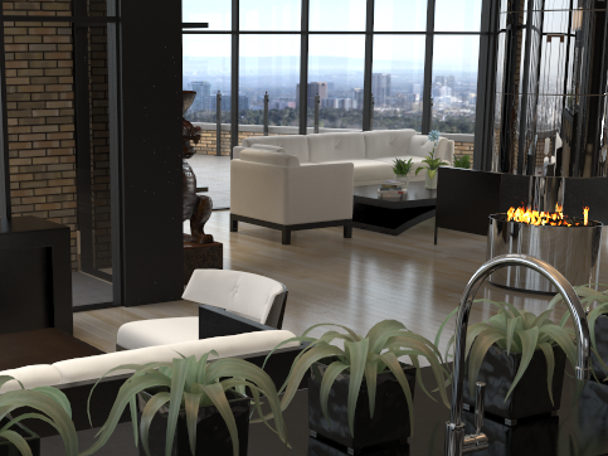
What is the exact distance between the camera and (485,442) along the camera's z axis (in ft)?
6.42

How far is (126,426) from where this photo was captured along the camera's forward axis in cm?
218

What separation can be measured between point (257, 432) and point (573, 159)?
6654 millimetres

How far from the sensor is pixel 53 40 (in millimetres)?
7505

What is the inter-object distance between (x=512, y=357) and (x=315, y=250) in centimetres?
826

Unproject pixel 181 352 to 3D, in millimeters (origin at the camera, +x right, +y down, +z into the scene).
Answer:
(-422, 430, 3822)

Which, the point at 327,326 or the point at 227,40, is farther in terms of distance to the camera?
the point at 227,40

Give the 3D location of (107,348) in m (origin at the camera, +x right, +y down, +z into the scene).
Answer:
(-1.23, 0.75, 6.84)

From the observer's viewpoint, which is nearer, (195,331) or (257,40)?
(195,331)

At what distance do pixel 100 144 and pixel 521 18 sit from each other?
3.22 m

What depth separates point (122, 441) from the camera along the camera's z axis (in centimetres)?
209

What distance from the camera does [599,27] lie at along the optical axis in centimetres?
830

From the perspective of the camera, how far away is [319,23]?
44.9 ft

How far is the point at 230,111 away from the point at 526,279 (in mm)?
5397

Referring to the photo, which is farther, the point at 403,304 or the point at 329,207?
the point at 329,207

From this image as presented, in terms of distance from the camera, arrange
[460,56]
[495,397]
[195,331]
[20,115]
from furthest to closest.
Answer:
[460,56]
[20,115]
[195,331]
[495,397]

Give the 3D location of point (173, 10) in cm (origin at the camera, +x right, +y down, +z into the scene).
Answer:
(-93, -152, 791)

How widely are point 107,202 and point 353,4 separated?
6852 millimetres

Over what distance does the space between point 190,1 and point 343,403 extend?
1100 cm

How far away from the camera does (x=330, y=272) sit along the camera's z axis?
9.41 m

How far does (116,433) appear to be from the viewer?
6.99 ft

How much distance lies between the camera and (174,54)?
7955 millimetres

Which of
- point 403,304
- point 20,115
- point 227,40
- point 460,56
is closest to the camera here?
point 20,115
